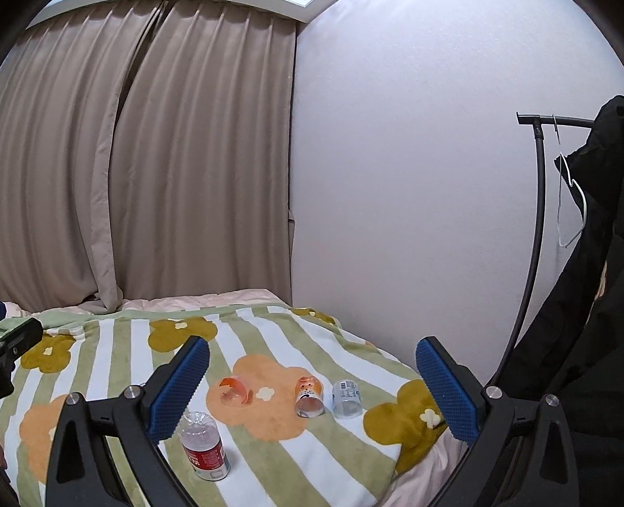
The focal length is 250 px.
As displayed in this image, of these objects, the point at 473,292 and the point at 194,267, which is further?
the point at 194,267

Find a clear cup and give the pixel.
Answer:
(346, 398)

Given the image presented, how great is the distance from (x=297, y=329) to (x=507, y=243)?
661 mm

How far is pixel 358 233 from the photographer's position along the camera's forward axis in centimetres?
93.2

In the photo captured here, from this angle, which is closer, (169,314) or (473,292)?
(473,292)

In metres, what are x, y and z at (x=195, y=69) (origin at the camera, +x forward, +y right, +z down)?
(0.906, -0.589, -0.951)

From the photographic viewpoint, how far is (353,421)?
0.416 metres

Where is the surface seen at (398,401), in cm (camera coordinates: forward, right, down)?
(45.3, 19.2, 32.2)

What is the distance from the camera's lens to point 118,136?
764 mm

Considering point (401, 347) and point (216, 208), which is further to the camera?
point (216, 208)

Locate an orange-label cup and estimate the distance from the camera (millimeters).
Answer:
[309, 396], 432 millimeters

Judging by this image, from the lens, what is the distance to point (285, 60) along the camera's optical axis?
1163 millimetres

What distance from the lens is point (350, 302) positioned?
0.967 metres

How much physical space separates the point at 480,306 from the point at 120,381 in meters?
0.959

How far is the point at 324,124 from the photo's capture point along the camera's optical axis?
3.465 ft

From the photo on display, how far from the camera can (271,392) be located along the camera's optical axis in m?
0.491

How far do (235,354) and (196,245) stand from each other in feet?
2.146

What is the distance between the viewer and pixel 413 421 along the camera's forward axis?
373mm

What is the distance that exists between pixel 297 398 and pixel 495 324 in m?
0.540
